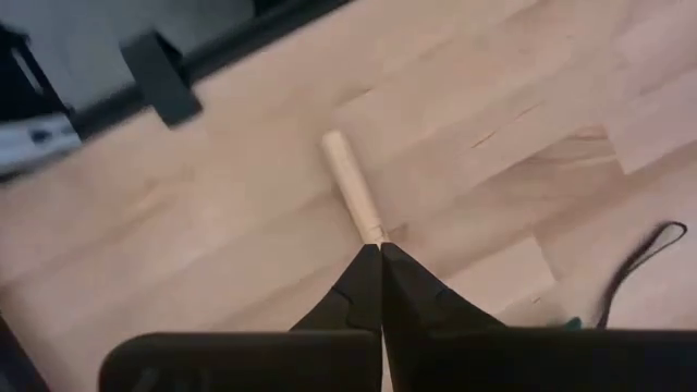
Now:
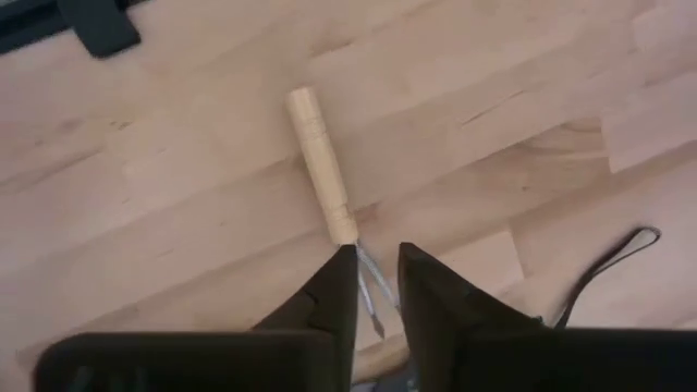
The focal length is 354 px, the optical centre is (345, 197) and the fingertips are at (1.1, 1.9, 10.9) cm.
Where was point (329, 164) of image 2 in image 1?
[362, 192]
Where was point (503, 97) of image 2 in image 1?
[510, 118]
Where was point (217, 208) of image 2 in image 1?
[270, 239]
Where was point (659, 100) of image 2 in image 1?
[658, 105]
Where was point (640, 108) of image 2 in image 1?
[642, 113]
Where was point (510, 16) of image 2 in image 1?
[505, 51]
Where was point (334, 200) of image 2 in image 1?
[369, 223]
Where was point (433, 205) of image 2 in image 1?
[459, 220]
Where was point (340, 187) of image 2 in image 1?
[373, 211]
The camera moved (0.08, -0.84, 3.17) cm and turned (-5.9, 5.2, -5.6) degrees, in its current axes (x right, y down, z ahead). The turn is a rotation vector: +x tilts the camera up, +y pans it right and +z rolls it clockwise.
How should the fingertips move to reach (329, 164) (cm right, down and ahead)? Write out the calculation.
Same point in image 1: (362, 192)
Lens distortion: small
Without the rotation = (362, 192) rotated by (5.9, -5.2, 5.6) degrees = (332, 156)
Disparity in y = 156 - 164 = -8 px, too small to triangulate
Depth by eye ≈ 19.7 cm
Right of the camera = (x - centre x) × depth / focal length = (329 - 345) × 19.7 / 354 = -0.9 cm
Down from the camera = (y - centre y) × depth / focal length = (164 - 197) × 19.7 / 354 = -1.8 cm
Offset = (right, down, depth) - fingertips = (-0.9, -1.8, 19.7) - (1.1, 1.9, 10.9) = (-2.0, -3.7, 8.8) cm
Between the fingers? no
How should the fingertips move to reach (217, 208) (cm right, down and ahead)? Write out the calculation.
Same point in image 1: (270, 239)
Lens distortion: small, but there's too little parallax to triangulate reliably
Depth by eye ≈ 20.7 cm
Right of the camera = (x - centre x) × depth / focal length = (217 - 345) × 20.7 / 354 = -7.5 cm
Down from the camera = (y - centre y) × depth / focal length = (208 - 197) × 20.7 / 354 = 0.6 cm
Offset = (right, down, depth) - fingertips = (-7.5, 0.6, 20.7) - (1.1, 1.9, 10.9) = (-8.6, -1.3, 9.8) cm
Between the fingers? no
